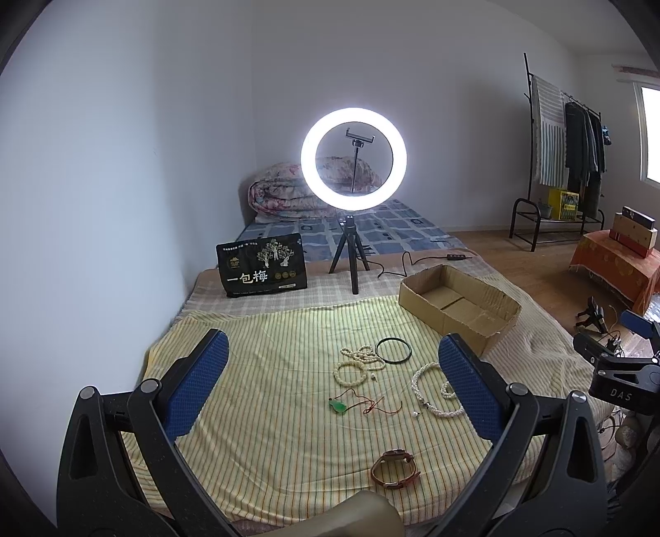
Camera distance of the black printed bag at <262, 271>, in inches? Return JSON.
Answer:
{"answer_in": 26.1}
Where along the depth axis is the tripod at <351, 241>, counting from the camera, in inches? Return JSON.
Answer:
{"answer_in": 26.6}
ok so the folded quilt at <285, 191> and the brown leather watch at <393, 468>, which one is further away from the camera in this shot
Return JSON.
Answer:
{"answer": "folded quilt"}
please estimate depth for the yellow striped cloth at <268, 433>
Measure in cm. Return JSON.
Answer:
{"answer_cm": 30.7}
